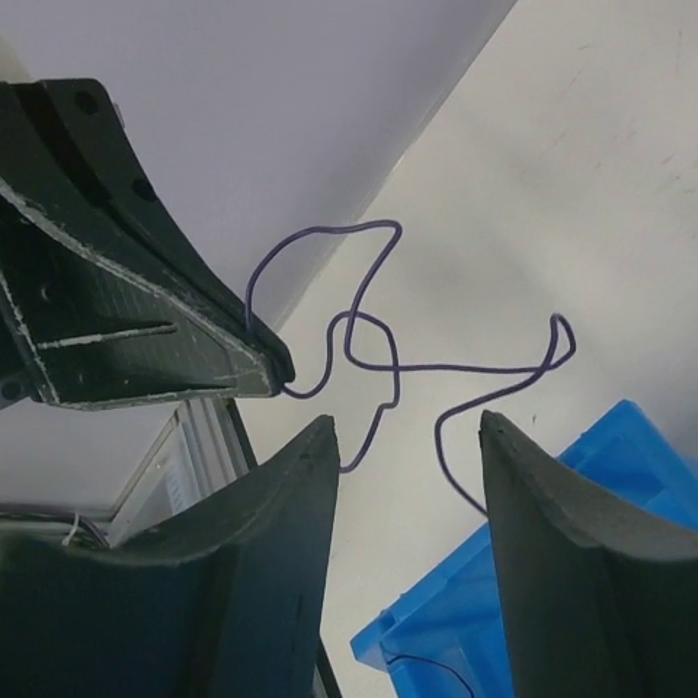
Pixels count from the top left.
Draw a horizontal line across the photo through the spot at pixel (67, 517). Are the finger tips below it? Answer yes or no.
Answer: No.
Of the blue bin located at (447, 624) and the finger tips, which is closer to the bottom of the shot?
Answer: The blue bin located at (447, 624) is closer to the bottom edge than the finger tips.
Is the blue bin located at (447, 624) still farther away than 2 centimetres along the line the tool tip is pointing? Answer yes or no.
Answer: no
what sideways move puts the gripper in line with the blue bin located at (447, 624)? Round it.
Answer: Close to 2 centimetres right.
